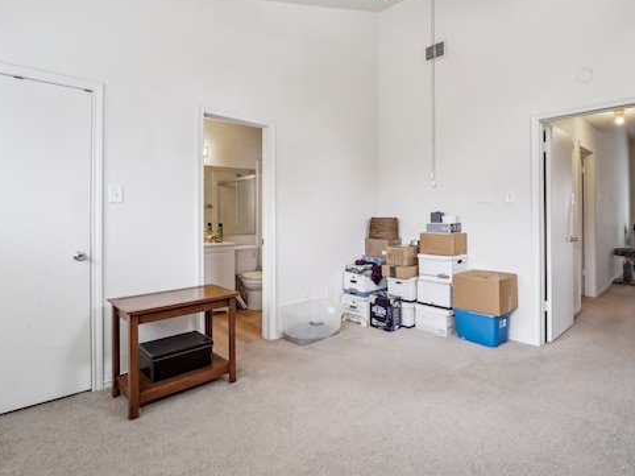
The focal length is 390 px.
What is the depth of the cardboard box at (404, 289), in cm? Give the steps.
Endpoints: (387, 290), (417, 290)
Physical size ≈ 30.5 cm
Size in the image = 417 - 387 = 30 px
Distance = focal length * physical size / size in the image = 390 * 30.5 / 30 = 396.5 cm
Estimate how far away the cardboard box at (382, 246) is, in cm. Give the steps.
Endpoints: (364, 241), (400, 242)
Physical size ≈ 39.7 cm
Size in the image = sqrt((400 - 364)^2 + (242 - 241)^2) = 36 px
Distance = focal length * physical size / size in the image = 390 * 39.7 / 36 = 430.1 cm
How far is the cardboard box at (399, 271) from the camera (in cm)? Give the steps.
Endpoints: (382, 271), (418, 272)
Physical size ≈ 36.3 cm
Size in the image = sqrt((418 - 382)^2 + (272 - 271)^2) = 36 px
Distance = focal length * physical size / size in the image = 390 * 36.3 / 36 = 393.2 cm
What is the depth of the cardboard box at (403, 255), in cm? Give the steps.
Endpoints: (386, 255), (417, 255)
Physical size ≈ 32.0 cm
Size in the image = 417 - 386 = 31 px
Distance = focal length * physical size / size in the image = 390 * 32.0 / 31 = 402.6 cm
